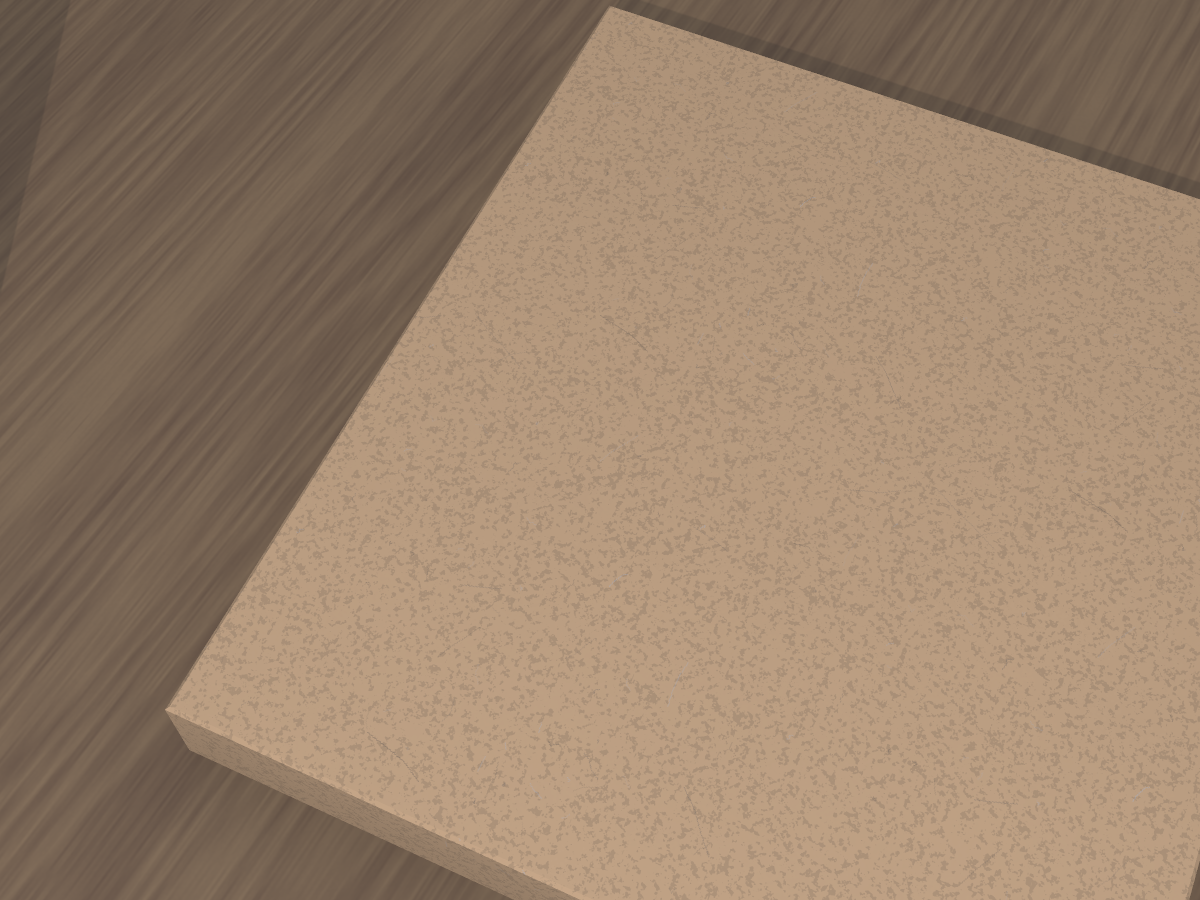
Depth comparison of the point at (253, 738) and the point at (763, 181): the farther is the point at (763, 181).
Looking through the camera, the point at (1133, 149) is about 41.5cm away.
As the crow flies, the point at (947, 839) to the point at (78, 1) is 31.6cm.
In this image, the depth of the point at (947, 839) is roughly 29.9cm.
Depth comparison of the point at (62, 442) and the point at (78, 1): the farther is the point at (78, 1).
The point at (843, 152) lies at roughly 38.4cm from the camera.
